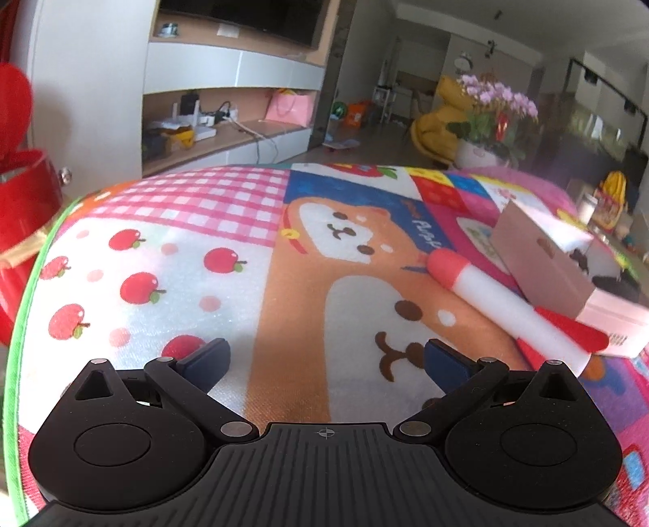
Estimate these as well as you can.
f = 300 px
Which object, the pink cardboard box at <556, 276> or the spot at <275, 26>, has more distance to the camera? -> the spot at <275, 26>
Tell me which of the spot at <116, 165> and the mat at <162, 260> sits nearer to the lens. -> the mat at <162, 260>
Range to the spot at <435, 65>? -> 432.8 cm
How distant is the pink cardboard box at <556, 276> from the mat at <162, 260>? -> 33.2 cm
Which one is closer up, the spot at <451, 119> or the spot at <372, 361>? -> the spot at <372, 361>
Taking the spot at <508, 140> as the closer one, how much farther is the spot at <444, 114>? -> 66.9 cm
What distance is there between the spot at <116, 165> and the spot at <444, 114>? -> 189.0 cm
